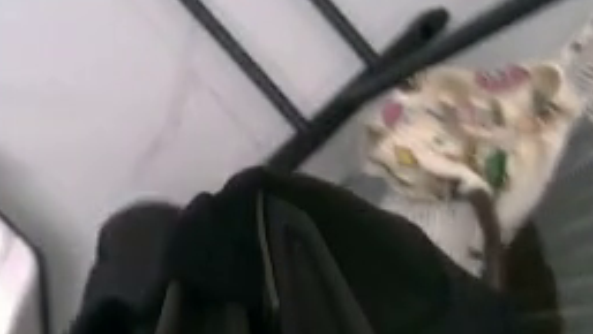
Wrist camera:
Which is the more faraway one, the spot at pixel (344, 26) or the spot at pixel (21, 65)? spot at pixel (344, 26)
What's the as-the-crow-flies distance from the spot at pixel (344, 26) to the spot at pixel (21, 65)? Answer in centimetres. 44
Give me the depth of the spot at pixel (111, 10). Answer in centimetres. 95
